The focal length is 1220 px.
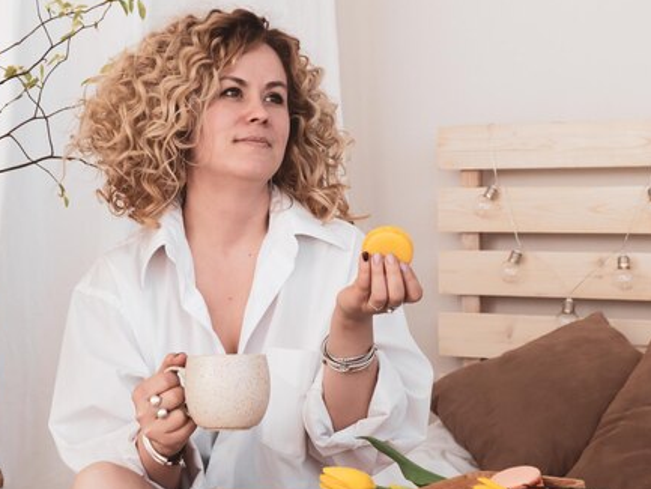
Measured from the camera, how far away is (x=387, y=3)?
134 inches

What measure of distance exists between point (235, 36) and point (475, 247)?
54.0 inches

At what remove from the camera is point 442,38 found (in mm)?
3314

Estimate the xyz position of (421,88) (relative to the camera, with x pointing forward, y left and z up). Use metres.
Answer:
(3.34, -0.26, 0.43)

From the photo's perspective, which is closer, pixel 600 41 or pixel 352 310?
pixel 352 310

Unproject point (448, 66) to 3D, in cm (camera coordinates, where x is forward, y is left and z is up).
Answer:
(330, -33, 48)

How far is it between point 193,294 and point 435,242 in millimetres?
1597

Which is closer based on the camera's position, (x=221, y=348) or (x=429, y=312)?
(x=221, y=348)

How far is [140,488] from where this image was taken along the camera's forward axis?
1.50 metres

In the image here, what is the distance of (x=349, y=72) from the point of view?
341 centimetres

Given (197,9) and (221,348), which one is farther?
(197,9)

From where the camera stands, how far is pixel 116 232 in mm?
2440

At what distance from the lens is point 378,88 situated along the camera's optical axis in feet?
11.2

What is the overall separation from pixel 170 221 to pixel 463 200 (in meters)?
1.40

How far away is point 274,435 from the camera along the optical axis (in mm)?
1764

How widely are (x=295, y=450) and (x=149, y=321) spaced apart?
0.29m

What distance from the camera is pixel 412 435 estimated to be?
1765 millimetres

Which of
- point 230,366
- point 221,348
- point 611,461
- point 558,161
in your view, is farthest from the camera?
point 558,161

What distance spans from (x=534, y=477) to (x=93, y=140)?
44.3 inches

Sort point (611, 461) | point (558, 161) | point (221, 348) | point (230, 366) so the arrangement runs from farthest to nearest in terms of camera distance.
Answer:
point (558, 161)
point (611, 461)
point (221, 348)
point (230, 366)

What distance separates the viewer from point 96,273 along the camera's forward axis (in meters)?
1.86

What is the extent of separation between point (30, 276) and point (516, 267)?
128 centimetres

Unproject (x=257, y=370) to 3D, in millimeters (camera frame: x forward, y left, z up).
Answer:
(1362, 76, -142)
